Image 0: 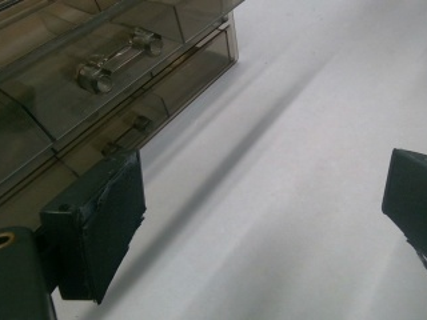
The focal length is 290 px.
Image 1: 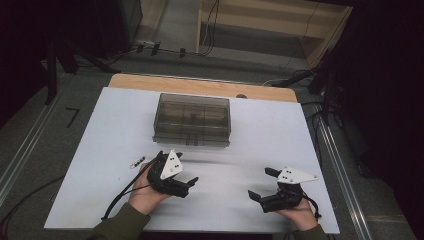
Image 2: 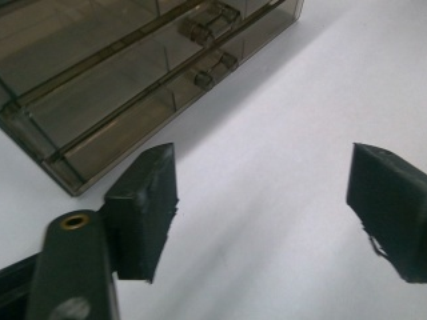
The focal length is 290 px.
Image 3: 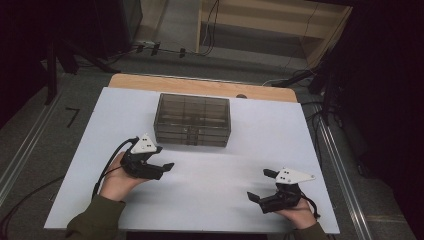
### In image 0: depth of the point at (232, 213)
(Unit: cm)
Approx. 16.0 centimeters

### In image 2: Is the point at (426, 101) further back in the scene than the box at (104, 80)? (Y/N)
Y

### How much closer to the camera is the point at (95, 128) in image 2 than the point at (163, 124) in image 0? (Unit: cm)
5.6 centimeters

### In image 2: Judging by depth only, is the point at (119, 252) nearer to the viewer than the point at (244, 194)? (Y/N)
Y

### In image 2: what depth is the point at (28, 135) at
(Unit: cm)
Approx. 12.4 centimeters

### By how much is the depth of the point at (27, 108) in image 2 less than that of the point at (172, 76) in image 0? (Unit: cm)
7.7 centimeters

